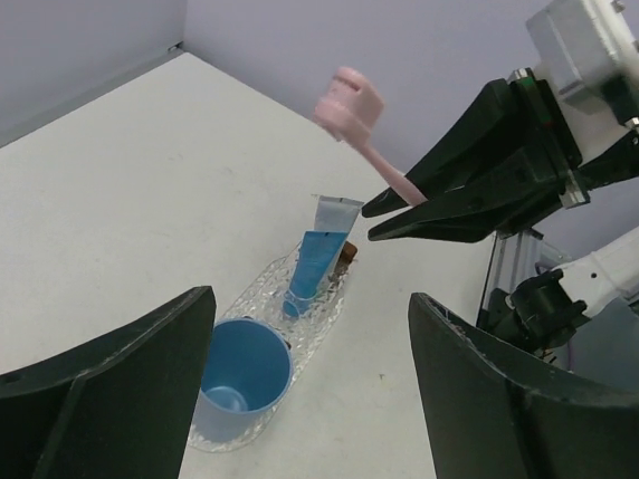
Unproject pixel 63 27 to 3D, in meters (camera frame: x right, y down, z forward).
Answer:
(-0.368, -0.304, 0.633)

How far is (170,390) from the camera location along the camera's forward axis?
110mm

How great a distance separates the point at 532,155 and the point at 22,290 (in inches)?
20.27

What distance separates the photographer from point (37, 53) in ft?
2.030

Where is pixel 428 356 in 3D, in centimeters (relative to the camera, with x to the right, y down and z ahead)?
(3.0, 3.2, 11.9)

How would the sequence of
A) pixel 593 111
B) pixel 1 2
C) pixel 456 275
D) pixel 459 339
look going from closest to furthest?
pixel 459 339, pixel 593 111, pixel 1 2, pixel 456 275

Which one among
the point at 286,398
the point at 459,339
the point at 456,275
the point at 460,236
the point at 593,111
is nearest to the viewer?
the point at 459,339

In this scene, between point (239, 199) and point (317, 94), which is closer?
point (239, 199)

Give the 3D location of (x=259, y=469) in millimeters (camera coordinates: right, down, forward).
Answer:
(-61, 235, 441)

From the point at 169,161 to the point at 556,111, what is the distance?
57.3 centimetres

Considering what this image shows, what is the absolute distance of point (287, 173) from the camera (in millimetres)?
739

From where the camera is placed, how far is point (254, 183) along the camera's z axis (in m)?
0.699

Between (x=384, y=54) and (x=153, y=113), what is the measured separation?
0.403 metres

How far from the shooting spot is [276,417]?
1.574ft

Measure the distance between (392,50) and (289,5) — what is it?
0.656ft

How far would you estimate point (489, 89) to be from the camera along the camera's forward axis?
0.757 ft

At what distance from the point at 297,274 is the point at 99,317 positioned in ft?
0.744

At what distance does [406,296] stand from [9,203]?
1.765 feet

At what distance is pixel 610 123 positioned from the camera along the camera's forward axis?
198 mm

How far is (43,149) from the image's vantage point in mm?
611

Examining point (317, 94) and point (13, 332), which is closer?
point (13, 332)

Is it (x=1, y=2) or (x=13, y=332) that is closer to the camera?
(x=13, y=332)

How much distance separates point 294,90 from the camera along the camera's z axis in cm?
87.2
